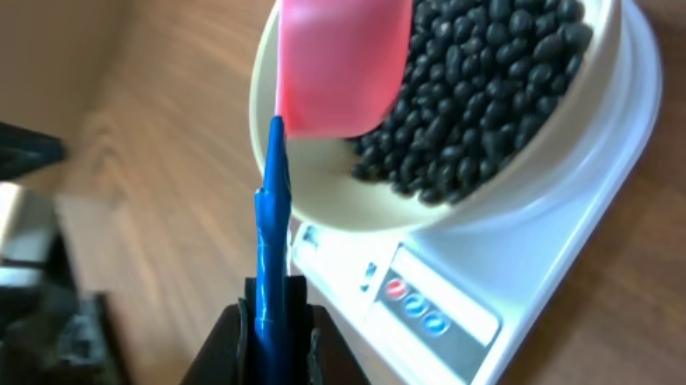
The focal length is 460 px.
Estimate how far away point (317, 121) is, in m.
0.13
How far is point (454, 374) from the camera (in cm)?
21.6
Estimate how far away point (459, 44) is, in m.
0.21
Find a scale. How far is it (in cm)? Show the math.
Location: (426, 289)
Edges: (364, 337), (649, 132)
Size in the image = √((649 − 364)² + (337 − 132)²) = 351 px
True size ≈ 17.1 cm
Depth = focal length × true size / size in the image = 460 × 17.1 / 351 = 22.4 cm
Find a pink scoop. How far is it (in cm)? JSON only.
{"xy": [345, 16], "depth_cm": 11.5}
